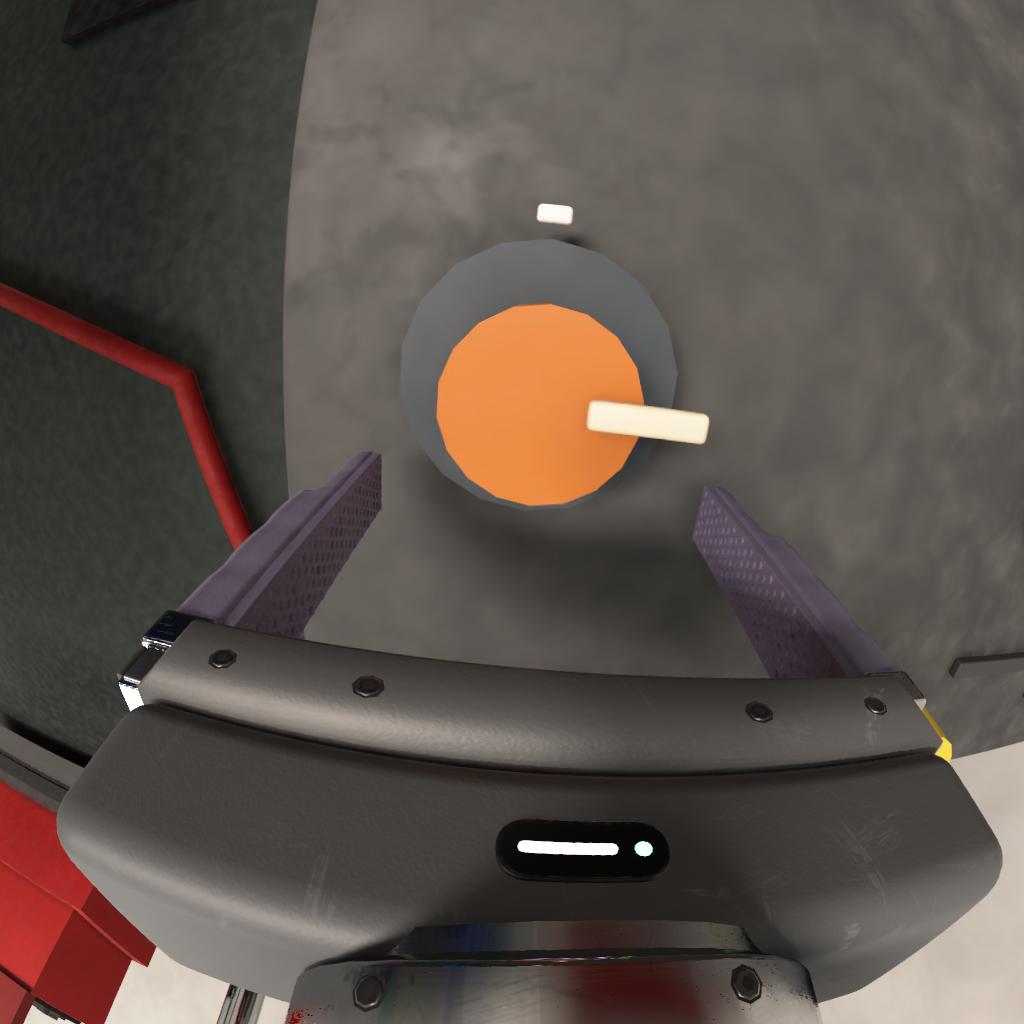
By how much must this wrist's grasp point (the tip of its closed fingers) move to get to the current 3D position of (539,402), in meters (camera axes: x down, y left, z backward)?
(-0.028, 0.003, 0.045)

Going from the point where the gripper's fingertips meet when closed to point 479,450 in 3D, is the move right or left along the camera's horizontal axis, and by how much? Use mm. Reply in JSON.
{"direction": "left", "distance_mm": 22}

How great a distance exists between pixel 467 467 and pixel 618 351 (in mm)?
61

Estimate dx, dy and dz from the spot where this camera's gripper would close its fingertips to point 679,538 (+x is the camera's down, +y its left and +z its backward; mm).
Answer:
(20, -78, -67)

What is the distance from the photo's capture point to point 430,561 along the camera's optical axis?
28.6 centimetres

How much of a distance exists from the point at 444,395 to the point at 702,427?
0.08 m

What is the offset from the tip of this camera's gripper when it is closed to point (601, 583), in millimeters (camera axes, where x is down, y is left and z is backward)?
(46, -37, -79)

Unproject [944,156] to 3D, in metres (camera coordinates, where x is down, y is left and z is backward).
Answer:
(-0.200, -0.243, -0.176)

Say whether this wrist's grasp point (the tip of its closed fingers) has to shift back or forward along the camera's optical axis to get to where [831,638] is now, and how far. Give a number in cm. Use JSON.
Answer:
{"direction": "back", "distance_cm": 10.0}

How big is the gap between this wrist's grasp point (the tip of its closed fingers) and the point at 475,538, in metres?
0.08

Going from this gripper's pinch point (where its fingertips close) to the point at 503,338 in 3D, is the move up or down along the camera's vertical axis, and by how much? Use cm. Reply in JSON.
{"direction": "up", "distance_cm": 4.7}

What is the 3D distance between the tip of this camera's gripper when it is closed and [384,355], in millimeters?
107

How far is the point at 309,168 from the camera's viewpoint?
0.20 metres

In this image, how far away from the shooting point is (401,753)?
6.1cm

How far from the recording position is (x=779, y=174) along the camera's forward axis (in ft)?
0.65

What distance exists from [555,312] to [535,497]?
0.199 ft

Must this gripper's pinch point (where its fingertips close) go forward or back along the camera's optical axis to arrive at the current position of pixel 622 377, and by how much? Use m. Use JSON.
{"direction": "back", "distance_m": 0.050}

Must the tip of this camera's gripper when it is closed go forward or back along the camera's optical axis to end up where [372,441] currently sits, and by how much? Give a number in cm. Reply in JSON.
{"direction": "forward", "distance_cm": 5.2}

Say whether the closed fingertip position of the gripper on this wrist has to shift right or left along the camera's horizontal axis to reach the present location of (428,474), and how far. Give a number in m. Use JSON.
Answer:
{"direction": "left", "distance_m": 0.054}

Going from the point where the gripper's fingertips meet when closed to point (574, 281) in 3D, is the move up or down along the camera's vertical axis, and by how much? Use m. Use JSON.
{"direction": "up", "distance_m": 0.088}
